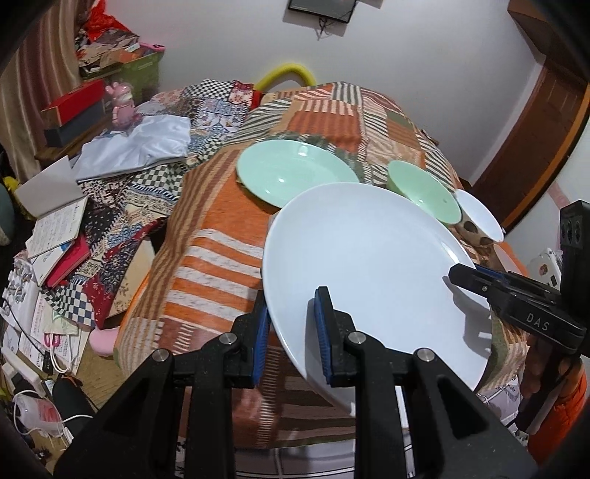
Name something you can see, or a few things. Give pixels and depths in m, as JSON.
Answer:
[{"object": "quilt-covered desk", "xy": [221, 236], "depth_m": 0.222}]

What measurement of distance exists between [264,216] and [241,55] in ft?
5.035

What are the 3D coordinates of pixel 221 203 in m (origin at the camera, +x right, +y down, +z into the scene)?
(-0.086, -0.040, 0.253)

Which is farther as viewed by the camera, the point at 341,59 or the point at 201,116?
the point at 341,59

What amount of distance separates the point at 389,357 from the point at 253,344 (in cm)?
4.8

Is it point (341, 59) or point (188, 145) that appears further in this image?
point (341, 59)

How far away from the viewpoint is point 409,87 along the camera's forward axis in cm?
127.8

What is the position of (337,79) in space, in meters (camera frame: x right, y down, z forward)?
(0.298, -1.124, 1.300)

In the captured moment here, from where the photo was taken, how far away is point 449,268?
17.4 centimetres

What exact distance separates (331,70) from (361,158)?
1284 millimetres

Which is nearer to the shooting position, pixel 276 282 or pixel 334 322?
pixel 334 322

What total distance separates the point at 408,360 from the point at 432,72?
1.961m

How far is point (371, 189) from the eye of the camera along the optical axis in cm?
18.8

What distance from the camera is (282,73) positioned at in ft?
4.075

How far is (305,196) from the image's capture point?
16.0cm

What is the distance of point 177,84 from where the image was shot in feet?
4.036

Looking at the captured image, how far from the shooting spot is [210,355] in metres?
0.067

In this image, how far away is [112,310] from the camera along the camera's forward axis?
0.282 meters
